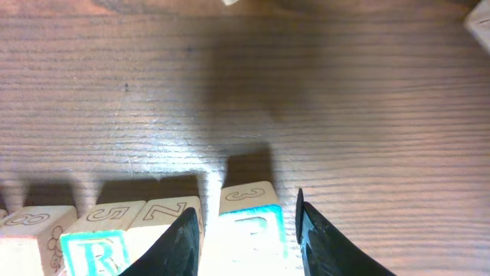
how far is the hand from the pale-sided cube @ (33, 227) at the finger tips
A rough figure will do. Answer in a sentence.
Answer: The straight-line distance between the gripper tips and the pale-sided cube @ (33, 227) is 4 inches.
